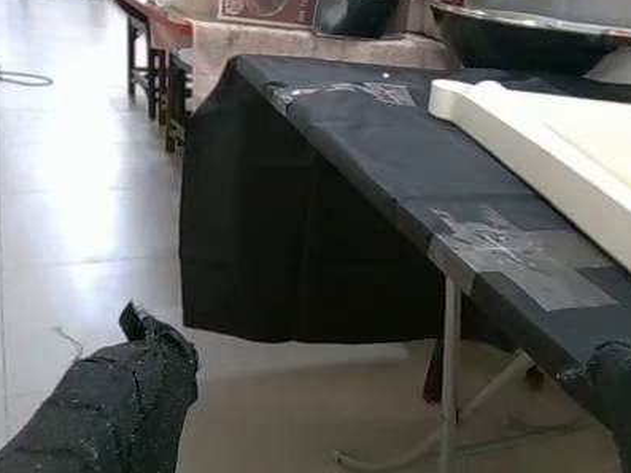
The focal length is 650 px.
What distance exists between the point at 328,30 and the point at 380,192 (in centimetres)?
90.3

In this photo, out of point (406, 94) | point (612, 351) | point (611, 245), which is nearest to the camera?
point (612, 351)

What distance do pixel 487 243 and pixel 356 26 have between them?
102.8 cm

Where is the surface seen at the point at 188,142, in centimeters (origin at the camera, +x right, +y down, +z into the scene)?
(-20.4, -15.1, 107.4)

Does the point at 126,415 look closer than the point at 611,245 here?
Yes

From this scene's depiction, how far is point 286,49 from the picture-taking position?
133.5cm

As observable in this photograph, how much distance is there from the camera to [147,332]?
0.096 meters

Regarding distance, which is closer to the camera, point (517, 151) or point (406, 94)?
point (517, 151)

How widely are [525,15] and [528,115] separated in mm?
611

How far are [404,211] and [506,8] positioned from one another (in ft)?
2.920

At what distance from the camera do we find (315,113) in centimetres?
72.2

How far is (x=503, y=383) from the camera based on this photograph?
0.916 meters

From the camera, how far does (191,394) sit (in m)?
0.101

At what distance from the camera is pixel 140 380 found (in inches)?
3.23

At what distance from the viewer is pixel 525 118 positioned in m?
0.652

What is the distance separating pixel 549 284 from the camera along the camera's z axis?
404mm

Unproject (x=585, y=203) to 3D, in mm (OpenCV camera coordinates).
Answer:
(216, -26, 504)
